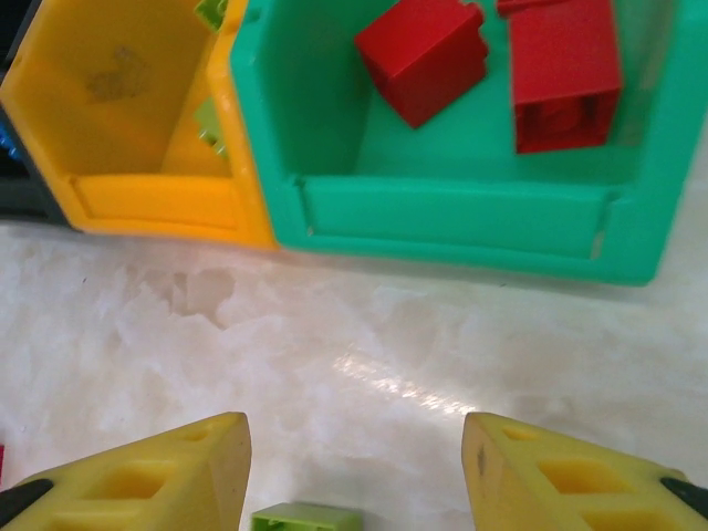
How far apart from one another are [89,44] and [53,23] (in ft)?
0.049

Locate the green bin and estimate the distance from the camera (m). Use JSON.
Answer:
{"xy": [443, 209], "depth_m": 0.132}

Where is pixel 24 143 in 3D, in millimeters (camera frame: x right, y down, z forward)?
(-144, -56, 188)

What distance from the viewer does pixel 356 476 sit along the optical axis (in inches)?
6.22

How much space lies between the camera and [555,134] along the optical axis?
0.512 ft

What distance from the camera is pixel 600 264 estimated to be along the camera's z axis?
0.120 meters

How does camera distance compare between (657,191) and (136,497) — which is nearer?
(136,497)

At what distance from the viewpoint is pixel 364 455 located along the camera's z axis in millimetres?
159

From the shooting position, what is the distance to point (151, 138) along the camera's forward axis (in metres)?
0.235

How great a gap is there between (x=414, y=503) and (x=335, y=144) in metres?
0.135

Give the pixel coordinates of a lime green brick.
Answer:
(306, 516)

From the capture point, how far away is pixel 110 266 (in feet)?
0.797

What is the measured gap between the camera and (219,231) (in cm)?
17.3

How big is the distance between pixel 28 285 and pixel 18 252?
30 mm

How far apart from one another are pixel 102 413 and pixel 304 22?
7.86 inches

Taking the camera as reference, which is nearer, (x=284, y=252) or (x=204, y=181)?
(x=204, y=181)

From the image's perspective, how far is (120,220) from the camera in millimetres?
197

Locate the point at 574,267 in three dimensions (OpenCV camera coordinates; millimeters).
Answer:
(63, -1, 123)

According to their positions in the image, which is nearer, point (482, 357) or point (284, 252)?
point (482, 357)
